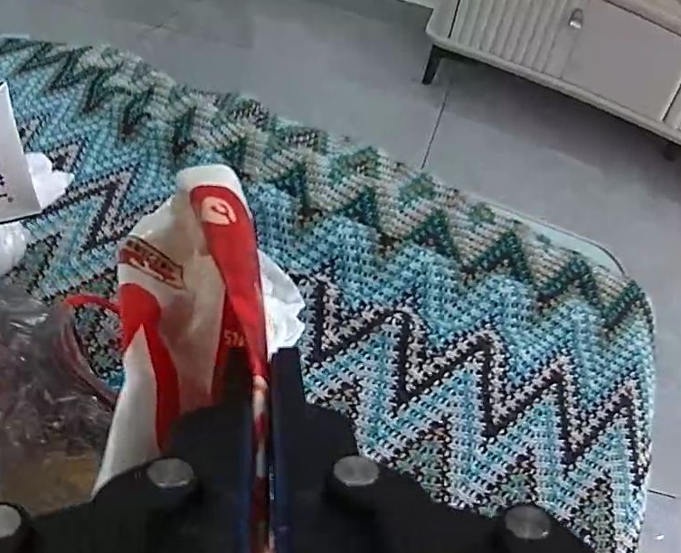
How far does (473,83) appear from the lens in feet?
4.518

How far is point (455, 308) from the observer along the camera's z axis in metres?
0.280

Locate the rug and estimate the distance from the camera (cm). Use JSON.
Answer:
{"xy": [451, 277], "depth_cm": 28.0}

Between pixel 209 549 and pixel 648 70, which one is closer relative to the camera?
pixel 209 549

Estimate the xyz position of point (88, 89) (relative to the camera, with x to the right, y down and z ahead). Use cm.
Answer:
(-17.5, -13.0, 34.3)

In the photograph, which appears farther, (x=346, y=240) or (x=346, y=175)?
(x=346, y=175)

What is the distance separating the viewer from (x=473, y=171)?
113.8cm

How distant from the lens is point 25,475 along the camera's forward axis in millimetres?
163

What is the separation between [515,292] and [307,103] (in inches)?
39.75

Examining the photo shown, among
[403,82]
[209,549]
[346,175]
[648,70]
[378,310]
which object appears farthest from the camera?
[403,82]

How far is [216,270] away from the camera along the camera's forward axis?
12.9 cm

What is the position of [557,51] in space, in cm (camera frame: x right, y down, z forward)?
(52.0, -50.3, 114.8)

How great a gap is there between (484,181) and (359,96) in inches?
14.20

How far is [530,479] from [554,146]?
118.9 centimetres

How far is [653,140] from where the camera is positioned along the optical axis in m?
1.382

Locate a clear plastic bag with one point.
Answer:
(25,378)

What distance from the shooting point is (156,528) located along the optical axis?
7.0 centimetres

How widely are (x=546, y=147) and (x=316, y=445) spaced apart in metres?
1.302

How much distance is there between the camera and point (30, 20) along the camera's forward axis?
1.316 m
